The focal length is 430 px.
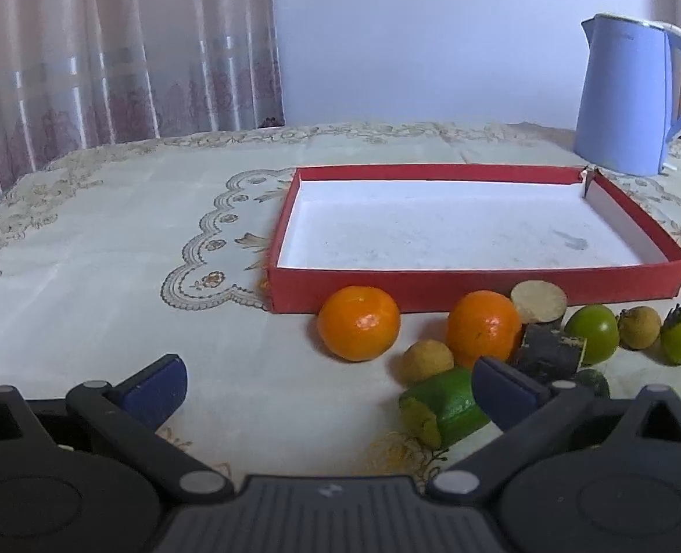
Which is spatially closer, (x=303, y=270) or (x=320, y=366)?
(x=320, y=366)

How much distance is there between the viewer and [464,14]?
1013mm

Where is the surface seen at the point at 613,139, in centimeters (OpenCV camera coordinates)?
(39.5, -19.2, 51.1)

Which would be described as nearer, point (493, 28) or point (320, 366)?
point (320, 366)

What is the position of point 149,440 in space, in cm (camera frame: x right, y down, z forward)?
(-3.5, 3.1, 7.2)

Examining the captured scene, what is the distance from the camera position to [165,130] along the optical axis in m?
0.979

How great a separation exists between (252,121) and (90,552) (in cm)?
143.7

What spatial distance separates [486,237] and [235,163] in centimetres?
35.0

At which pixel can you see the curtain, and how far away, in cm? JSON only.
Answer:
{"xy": [52, 31], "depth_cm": 64.8}

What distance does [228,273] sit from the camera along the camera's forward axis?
0.322 metres

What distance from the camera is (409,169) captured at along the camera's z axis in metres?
0.419

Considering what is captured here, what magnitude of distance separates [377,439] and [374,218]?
235 mm

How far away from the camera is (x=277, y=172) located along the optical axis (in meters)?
0.512

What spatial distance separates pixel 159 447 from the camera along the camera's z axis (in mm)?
70

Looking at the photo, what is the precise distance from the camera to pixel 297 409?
21.2 cm

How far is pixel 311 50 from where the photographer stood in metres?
1.241

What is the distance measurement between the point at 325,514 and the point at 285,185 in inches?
17.57

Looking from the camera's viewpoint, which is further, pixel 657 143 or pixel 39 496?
pixel 657 143

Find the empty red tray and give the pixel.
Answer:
(475, 283)
